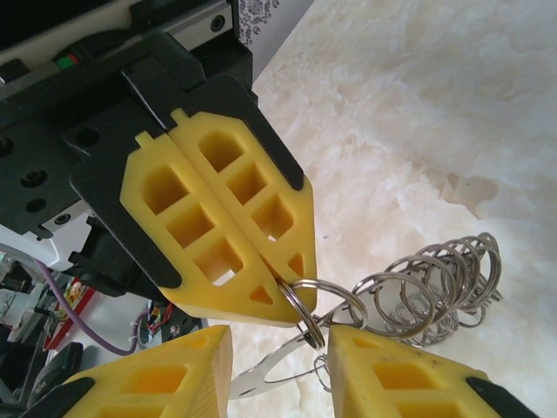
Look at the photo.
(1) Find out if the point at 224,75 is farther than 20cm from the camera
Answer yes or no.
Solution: No.
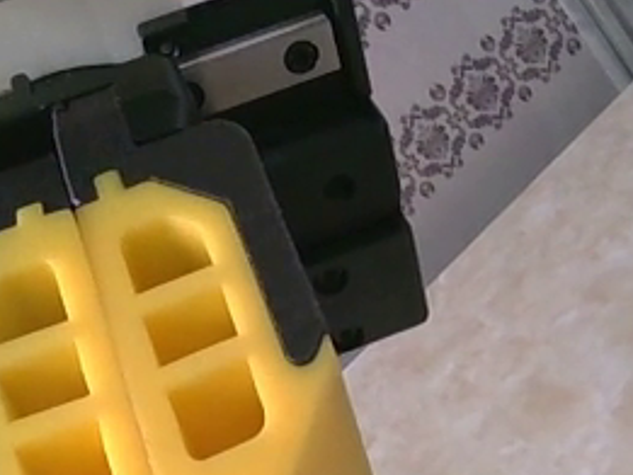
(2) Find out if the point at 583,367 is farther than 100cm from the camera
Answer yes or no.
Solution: No.
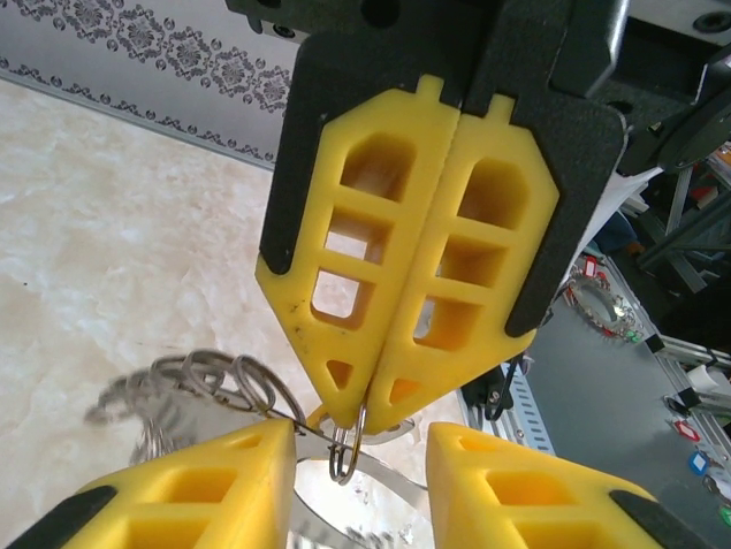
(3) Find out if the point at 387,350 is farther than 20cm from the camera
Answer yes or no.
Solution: No.
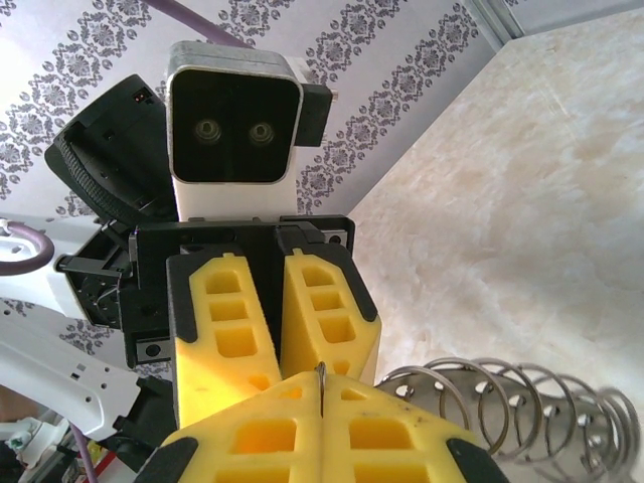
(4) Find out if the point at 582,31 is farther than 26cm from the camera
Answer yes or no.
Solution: Yes.
